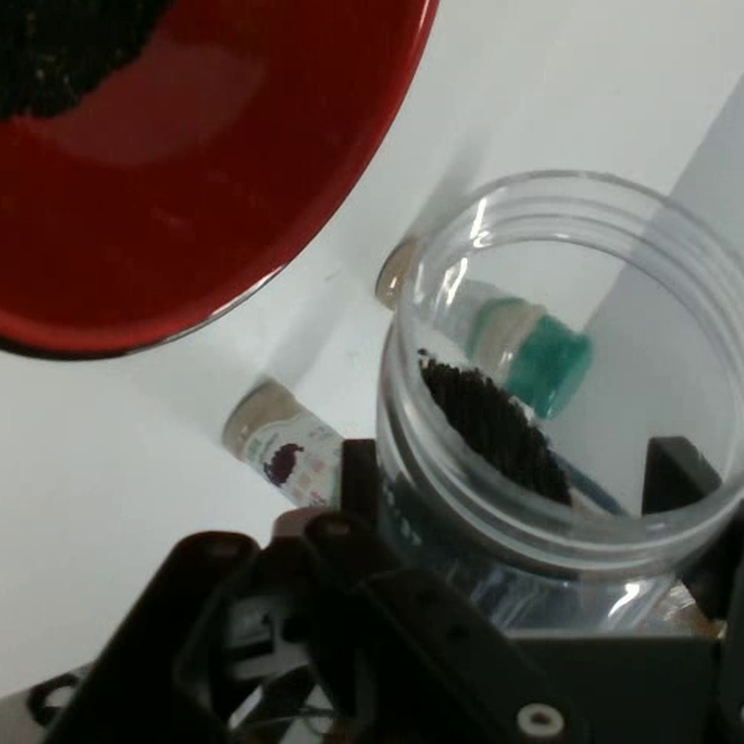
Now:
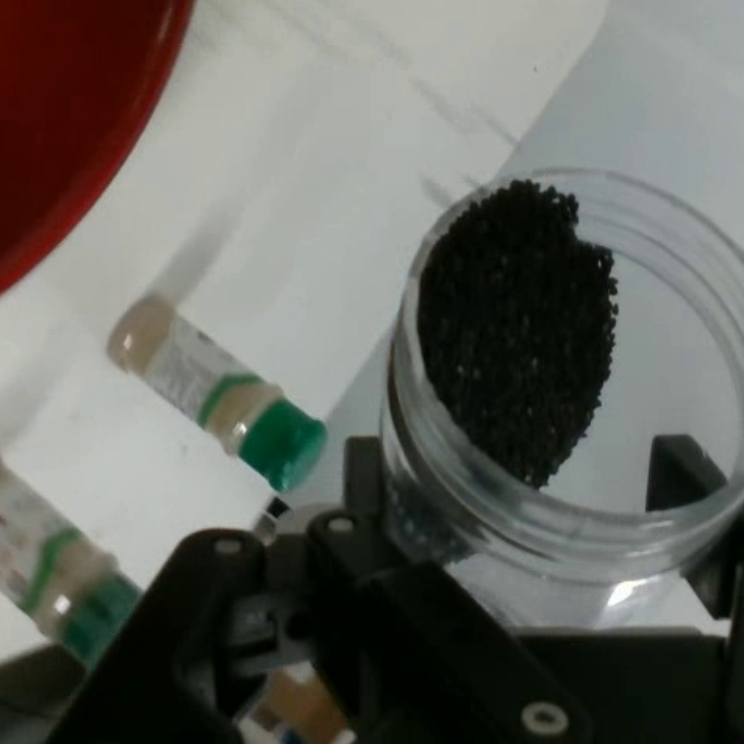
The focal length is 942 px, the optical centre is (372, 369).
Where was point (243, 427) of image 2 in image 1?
[509, 354]
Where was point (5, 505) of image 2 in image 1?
[301, 436]
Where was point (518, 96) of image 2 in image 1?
out of view
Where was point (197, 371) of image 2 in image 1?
[462, 301]
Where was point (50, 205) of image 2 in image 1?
[334, 166]
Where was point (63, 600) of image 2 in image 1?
hidden
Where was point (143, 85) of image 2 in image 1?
[408, 41]
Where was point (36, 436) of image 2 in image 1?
[320, 375]
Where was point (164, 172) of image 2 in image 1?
[418, 116]
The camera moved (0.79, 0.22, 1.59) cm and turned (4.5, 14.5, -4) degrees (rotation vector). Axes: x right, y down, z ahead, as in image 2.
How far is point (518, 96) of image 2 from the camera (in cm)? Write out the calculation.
Same point in image 1: out of view, so can't triangulate
Depth by eye ≈ 72.0 cm
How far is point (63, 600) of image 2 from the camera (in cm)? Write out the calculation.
Same point in image 1: hidden, so can't triangulate
Depth by eye ≈ 35.2 cm
